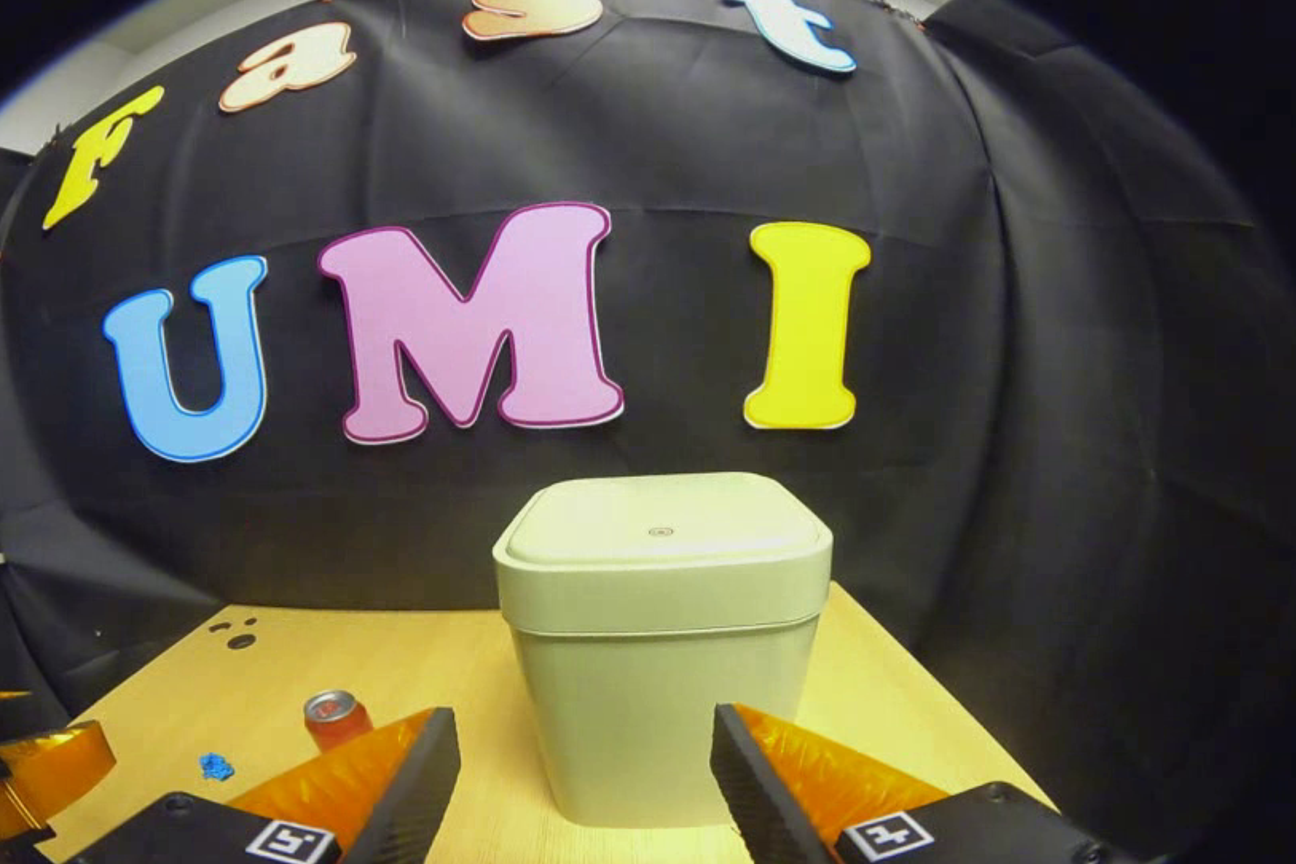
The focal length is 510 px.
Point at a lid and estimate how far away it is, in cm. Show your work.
Pixel: (630, 553)
Opposite edges: (496, 561), (831, 545)
Span in pixels = √((831 − 496)² + (561 − 545)²) = 335 px
Actual span ≈ 17.3 cm
Depth = focal length × actual span ÷ span in pixels = 510 × 17.3 ÷ 335 = 26.3 cm
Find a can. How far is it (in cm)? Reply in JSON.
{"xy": [332, 713], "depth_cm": 36.9}
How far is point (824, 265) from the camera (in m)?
0.502
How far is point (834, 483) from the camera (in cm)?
63.4
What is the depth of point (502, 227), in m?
0.497
